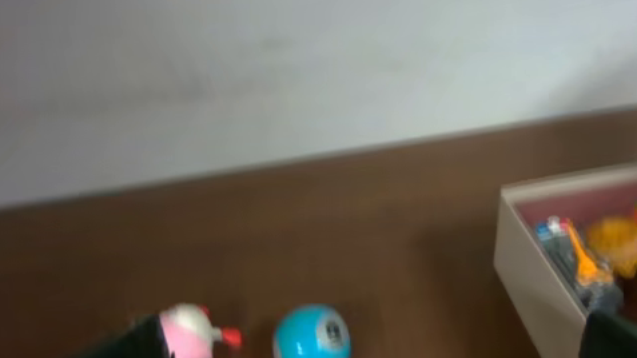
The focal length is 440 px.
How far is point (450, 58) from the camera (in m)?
0.597
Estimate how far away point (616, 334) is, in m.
0.083
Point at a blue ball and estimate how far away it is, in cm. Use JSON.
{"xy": [311, 335], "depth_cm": 31.7}
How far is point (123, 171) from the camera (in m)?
0.613
